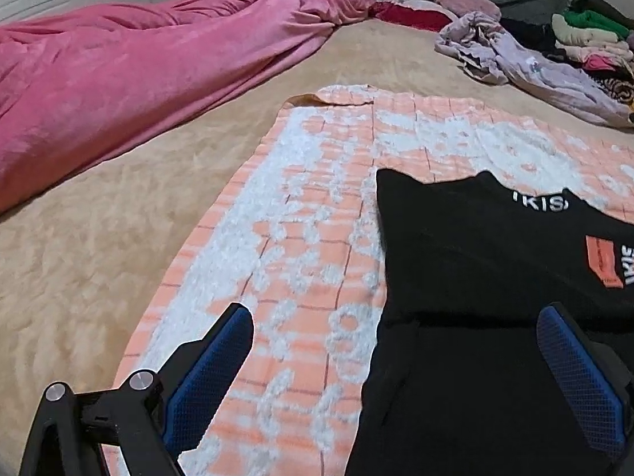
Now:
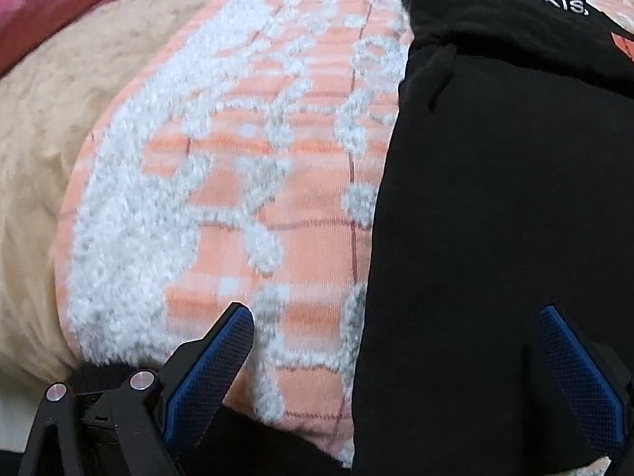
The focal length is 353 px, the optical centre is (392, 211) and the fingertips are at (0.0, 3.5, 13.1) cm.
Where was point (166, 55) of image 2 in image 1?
[167, 294]
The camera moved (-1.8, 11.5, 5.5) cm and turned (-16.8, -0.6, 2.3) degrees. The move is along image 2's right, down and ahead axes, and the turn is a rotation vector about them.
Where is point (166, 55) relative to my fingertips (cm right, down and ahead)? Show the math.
Same point in image 1: (167, 294)
Lens distortion: too large to triangulate
Estimated depth ≈ 19.7 cm
Right of the camera ≈ -16.3 cm
Down from the camera ≈ -11.2 cm
Offset = (right, down, depth) − fingertips = (-16.3, -11.2, 19.7) − (0.0, 3.5, 13.1) = (-16.3, -14.7, 6.6) cm
Between the fingers? no
